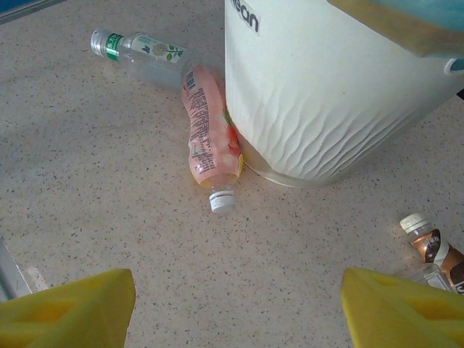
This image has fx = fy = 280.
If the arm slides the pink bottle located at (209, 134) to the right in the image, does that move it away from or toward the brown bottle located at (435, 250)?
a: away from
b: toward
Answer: b
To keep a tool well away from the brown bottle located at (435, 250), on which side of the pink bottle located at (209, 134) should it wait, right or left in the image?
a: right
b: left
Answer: b
